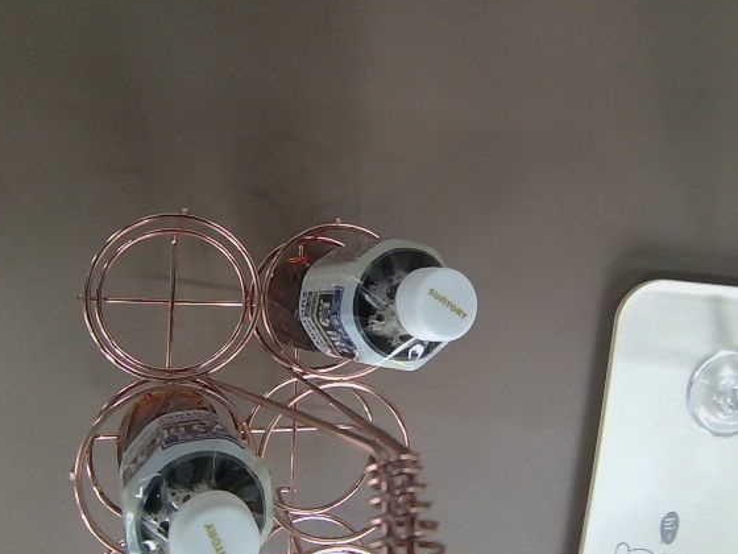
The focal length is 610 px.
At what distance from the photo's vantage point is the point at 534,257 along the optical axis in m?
0.468

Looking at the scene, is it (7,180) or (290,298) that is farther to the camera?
(7,180)

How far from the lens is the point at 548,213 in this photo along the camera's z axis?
18.33 inches

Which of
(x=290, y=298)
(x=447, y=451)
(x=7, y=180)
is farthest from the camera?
(x=447, y=451)

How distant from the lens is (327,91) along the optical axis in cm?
43.8

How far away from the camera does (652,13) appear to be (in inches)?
18.02

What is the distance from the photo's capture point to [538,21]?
0.449 metres

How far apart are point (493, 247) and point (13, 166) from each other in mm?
346

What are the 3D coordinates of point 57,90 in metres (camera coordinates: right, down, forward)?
(-0.214, -0.128, 0.418)

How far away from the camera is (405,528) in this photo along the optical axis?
0.150 metres

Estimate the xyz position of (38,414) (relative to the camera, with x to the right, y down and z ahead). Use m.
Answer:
(-0.238, 0.099, 0.440)

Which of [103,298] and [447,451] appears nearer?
[103,298]

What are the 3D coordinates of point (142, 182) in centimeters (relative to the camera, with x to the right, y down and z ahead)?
(-15.9, -6.7, 43.1)

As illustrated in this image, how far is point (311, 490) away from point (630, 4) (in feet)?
1.432

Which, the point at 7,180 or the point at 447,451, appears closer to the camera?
the point at 7,180

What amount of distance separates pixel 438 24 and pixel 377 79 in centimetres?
5.9

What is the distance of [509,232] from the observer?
1.522 feet

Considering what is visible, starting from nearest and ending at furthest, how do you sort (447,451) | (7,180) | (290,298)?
(290,298), (7,180), (447,451)

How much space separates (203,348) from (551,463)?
285mm

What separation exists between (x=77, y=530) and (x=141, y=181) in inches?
10.31

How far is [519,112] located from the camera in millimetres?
455

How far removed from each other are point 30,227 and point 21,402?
12.6cm

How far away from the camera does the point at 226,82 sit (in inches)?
16.93
